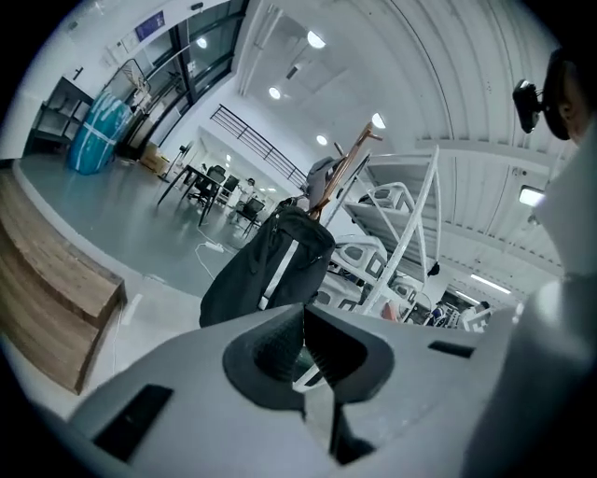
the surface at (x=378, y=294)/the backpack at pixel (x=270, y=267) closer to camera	backpack at pixel (x=270, y=267)
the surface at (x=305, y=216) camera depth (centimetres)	51.1
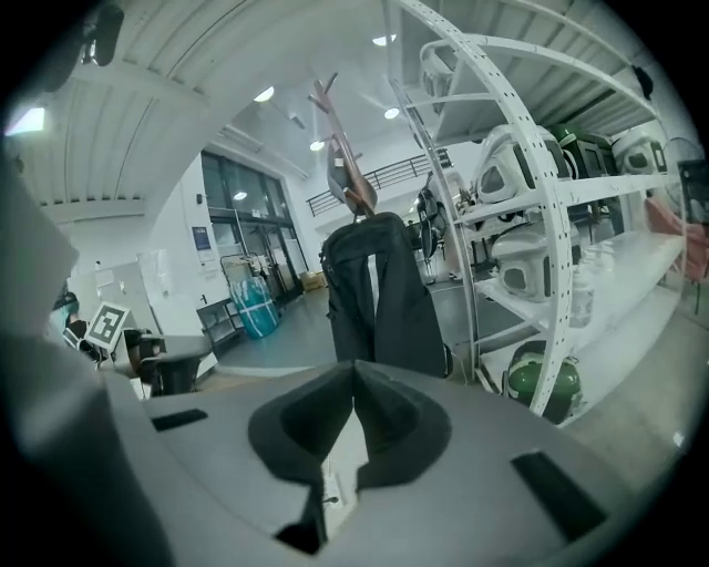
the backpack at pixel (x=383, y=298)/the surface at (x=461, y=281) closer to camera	backpack at pixel (x=383, y=298)
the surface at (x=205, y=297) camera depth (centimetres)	221.7
